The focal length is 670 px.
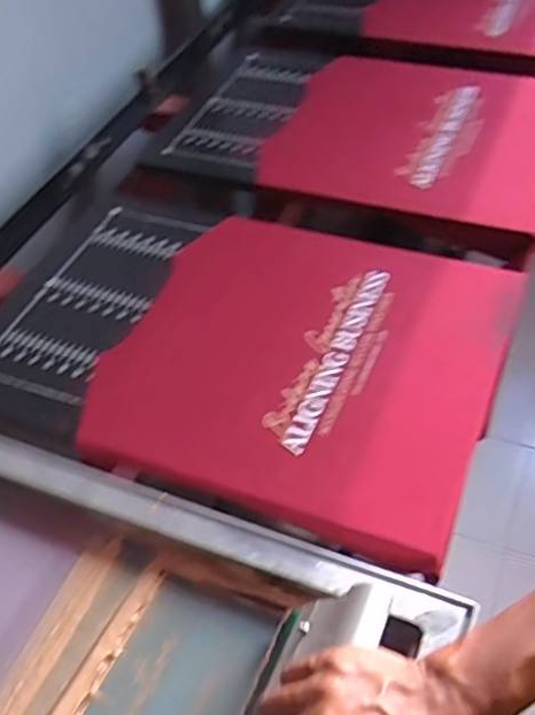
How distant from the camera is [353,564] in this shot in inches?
21.70

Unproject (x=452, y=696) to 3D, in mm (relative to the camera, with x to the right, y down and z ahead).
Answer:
(108, 197, 367)

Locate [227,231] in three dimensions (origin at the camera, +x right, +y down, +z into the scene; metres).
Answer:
(-0.052, -0.163, 0.913)

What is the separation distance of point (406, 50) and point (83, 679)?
3.717 ft

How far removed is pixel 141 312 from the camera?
0.81 m

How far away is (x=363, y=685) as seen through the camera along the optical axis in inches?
14.51

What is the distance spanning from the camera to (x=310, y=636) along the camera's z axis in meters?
0.47

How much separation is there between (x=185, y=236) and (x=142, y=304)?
0.450 ft

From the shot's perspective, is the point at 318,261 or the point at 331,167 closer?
the point at 318,261

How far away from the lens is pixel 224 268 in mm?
842

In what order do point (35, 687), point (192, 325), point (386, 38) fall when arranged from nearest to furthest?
point (35, 687) < point (192, 325) < point (386, 38)

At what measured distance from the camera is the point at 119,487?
62.3 centimetres

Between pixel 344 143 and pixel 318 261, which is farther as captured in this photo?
pixel 344 143

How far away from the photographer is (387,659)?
39.8cm

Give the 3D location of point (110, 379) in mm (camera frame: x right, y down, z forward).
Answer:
(-172, 26, 740)

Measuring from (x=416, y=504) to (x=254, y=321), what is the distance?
284mm

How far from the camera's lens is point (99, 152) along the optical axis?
1.03 meters

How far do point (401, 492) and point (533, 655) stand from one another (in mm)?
273

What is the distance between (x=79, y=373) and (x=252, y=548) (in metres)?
0.31

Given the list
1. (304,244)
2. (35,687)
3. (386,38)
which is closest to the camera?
(35,687)

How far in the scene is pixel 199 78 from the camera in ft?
4.61

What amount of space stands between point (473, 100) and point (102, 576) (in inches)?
34.57
